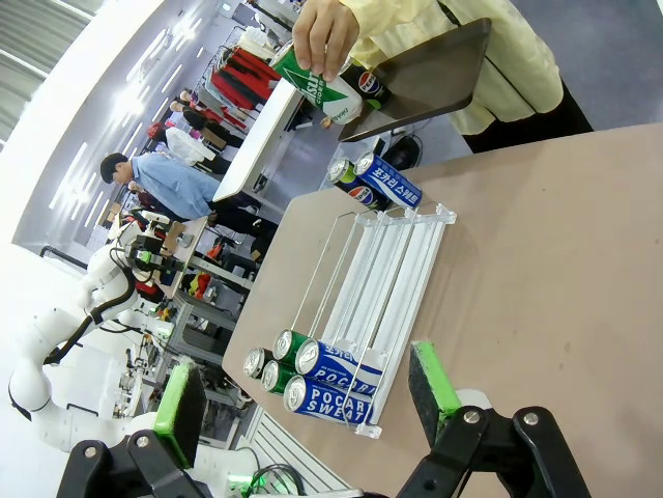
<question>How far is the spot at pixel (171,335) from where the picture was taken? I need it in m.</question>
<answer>2.38 m.</answer>
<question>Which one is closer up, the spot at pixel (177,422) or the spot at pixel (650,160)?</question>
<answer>The spot at pixel (177,422).</answer>
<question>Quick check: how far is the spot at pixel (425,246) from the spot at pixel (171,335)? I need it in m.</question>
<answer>2.22 m.</answer>
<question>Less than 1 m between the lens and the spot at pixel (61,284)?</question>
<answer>Nope.</answer>
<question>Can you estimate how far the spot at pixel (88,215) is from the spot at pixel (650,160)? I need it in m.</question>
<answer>4.74 m.</answer>
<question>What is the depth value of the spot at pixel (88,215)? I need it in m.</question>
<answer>3.78 m.</answer>
